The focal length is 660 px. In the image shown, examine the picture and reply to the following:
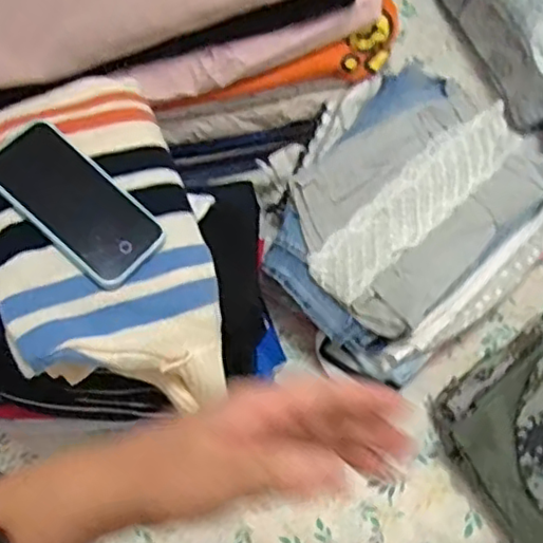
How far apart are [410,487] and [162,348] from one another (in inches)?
15.97

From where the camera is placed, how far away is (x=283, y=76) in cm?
87.4

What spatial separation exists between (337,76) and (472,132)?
189 mm

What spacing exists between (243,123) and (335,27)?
0.161 m

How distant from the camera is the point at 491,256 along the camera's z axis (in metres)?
0.845

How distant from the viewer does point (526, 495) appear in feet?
2.530

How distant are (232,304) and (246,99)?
0.867ft

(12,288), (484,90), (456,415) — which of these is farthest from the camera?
(484,90)

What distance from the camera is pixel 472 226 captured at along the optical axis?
83.5cm

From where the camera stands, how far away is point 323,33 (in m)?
0.840

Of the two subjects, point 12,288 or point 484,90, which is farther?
point 484,90

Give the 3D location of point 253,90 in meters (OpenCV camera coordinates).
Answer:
(-0.025, -0.226, 0.877)

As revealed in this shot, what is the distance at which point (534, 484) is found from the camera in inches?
30.17

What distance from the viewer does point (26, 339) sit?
0.552m

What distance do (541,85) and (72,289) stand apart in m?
0.719

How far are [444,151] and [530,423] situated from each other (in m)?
0.355

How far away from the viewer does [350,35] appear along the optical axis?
88.4 centimetres

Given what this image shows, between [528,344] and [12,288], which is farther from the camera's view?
[528,344]

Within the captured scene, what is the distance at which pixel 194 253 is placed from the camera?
64.6 centimetres

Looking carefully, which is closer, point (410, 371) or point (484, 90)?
point (410, 371)

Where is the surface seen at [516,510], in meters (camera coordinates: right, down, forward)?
(0.295, 0.289, 0.781)

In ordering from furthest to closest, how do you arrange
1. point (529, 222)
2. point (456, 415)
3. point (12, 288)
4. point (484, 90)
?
point (484, 90) > point (529, 222) > point (456, 415) > point (12, 288)

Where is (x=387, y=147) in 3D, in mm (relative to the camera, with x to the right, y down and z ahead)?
(147, -155, 884)
